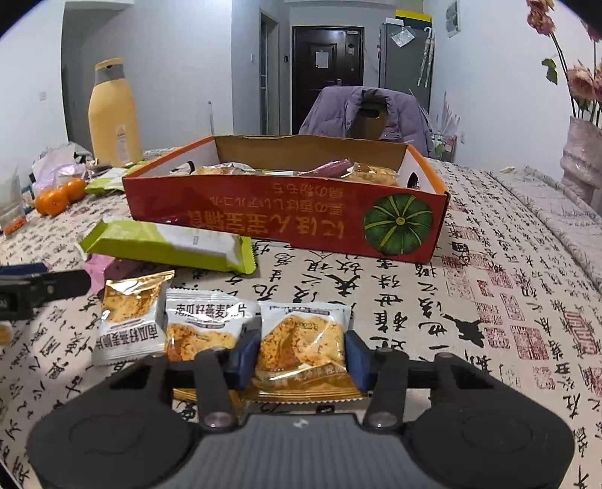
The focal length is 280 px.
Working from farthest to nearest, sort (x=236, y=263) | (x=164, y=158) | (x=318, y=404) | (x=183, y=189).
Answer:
(x=164, y=158) > (x=183, y=189) > (x=236, y=263) > (x=318, y=404)

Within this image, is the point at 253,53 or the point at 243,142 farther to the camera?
the point at 253,53

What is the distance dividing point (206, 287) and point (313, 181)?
11.9 centimetres

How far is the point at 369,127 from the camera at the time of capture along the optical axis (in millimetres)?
1073

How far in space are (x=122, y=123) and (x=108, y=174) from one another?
0.178 metres

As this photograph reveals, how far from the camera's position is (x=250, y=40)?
2319 millimetres

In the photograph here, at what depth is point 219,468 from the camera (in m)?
0.041

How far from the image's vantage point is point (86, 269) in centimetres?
21.5

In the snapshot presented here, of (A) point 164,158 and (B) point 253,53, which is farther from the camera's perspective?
(B) point 253,53

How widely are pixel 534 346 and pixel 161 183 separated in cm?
36.0

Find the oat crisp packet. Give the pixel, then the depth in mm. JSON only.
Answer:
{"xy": [303, 344], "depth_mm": 134}

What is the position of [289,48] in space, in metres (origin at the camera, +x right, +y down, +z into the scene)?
(-0.202, -3.623, 3.475)

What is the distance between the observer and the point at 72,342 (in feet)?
0.515

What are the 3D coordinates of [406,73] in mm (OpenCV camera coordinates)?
(1089, -2060, 2217)

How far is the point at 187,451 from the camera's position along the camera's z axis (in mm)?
43

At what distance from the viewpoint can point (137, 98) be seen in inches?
92.50

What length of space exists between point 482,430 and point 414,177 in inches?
13.12

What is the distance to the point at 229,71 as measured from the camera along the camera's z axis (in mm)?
2140
